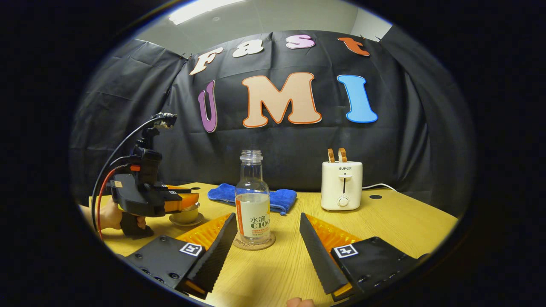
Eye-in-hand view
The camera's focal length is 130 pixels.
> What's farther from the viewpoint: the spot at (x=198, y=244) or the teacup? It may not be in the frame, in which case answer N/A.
the teacup
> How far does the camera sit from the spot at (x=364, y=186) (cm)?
~51.2cm
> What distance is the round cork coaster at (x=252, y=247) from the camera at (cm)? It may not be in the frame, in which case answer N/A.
~20.1cm
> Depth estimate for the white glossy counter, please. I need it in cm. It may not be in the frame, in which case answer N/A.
N/A
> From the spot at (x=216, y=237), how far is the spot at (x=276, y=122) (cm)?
~56.7cm
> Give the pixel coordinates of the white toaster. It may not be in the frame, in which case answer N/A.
(x=342, y=186)
